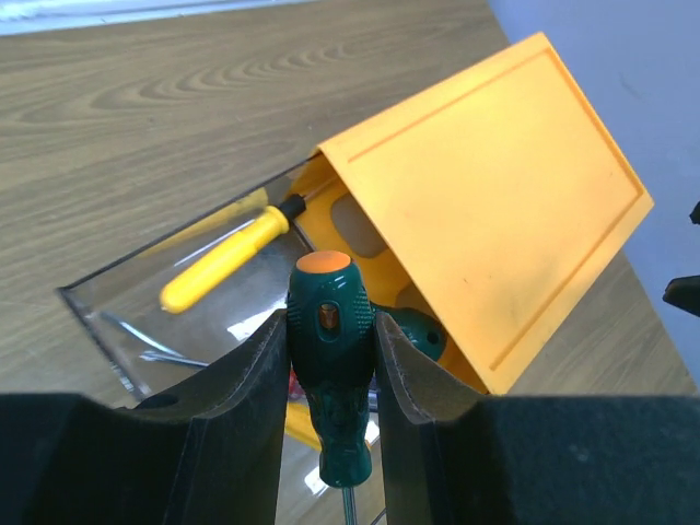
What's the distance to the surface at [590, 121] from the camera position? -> 330 mm.
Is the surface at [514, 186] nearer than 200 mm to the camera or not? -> No.
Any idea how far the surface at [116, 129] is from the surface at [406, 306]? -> 250 mm.
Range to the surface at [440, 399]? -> 74 mm.
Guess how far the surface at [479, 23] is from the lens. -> 539 mm.
